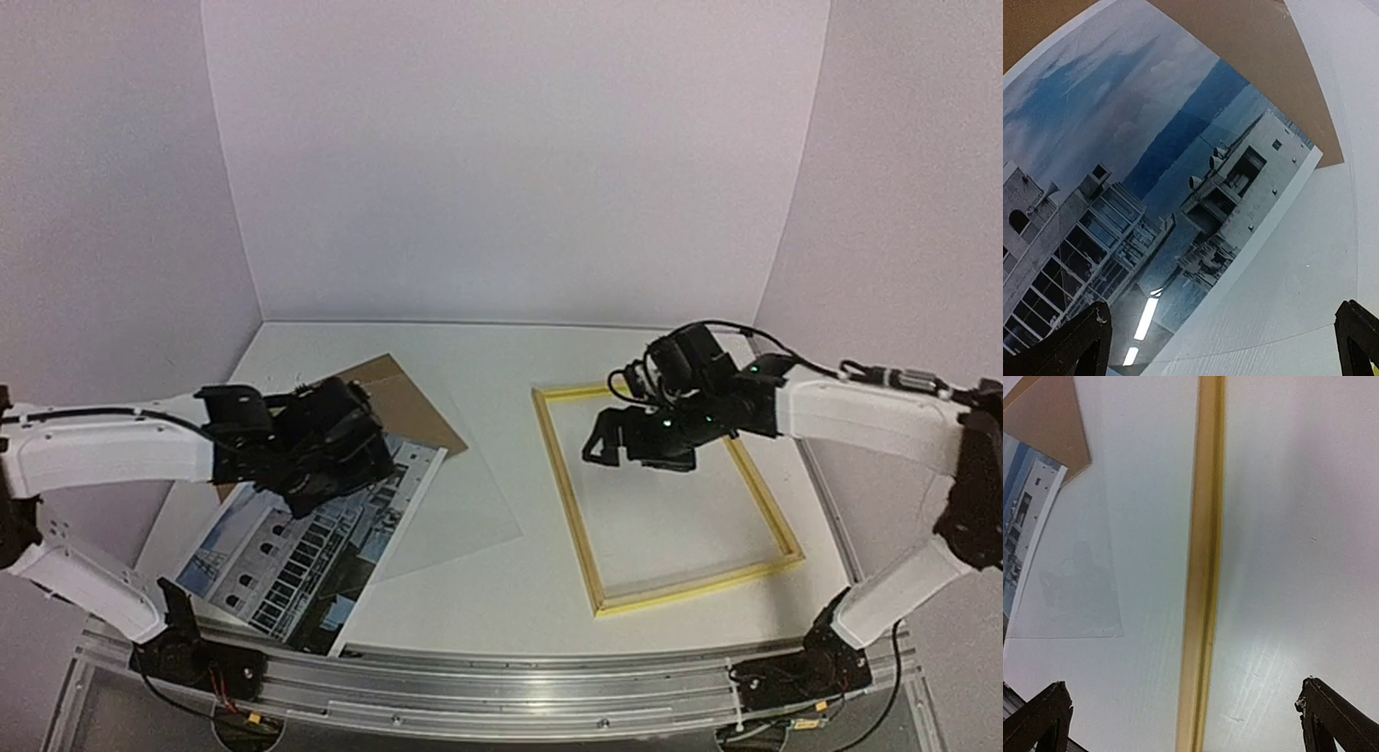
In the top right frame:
The TCP must translate sideways to align with the brown board located at (1248, 63), by 2.5 centimeters right.
To line up on the brown board located at (1248, 63), the camera view shows the gripper should go up.
From where the picture was taken, the brown board located at (1248, 63) is about 26.8 centimeters away.
